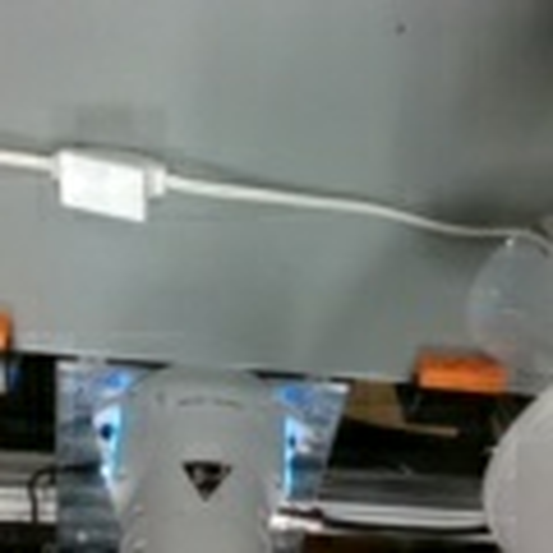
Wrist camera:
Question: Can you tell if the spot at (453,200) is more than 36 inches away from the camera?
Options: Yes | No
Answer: No

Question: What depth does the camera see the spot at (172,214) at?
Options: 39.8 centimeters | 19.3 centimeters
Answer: 39.8 centimeters

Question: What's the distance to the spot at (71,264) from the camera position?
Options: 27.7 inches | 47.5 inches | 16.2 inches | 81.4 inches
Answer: 16.2 inches

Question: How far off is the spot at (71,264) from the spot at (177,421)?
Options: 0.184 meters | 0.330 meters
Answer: 0.184 meters

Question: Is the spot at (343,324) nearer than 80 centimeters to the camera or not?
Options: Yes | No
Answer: Yes

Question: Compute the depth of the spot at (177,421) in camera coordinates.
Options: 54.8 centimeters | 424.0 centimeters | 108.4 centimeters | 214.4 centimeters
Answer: 54.8 centimeters

